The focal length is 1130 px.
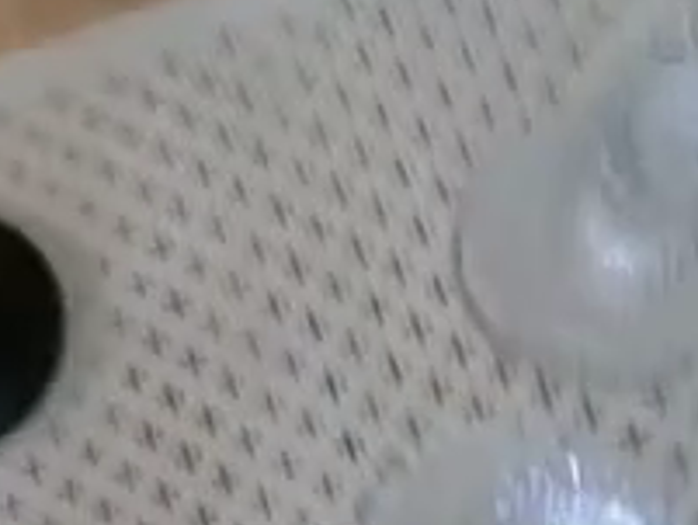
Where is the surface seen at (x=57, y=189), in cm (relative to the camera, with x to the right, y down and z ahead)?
(-7.9, -2.1, 30.2)

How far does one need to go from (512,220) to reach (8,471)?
142 millimetres

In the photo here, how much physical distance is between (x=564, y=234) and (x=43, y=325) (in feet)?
0.426

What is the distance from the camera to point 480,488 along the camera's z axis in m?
0.286

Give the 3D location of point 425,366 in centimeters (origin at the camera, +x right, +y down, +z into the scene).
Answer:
(1.8, 2.6, 29.3)

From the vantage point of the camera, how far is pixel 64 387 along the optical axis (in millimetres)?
290

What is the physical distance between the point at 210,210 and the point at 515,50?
0.086 metres

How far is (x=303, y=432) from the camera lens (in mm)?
289

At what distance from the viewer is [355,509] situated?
0.284 metres

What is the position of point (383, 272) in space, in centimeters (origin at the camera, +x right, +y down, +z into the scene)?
(0.7, 0.3, 29.9)

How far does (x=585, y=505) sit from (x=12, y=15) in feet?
1.064

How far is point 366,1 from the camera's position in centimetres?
31.5

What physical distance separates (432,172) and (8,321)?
11.4 cm

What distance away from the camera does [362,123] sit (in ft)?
1.009

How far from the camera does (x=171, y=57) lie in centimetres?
31.1

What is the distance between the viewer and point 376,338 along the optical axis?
11.60 inches

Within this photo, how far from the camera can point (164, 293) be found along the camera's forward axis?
296 millimetres

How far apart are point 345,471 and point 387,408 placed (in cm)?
1.9
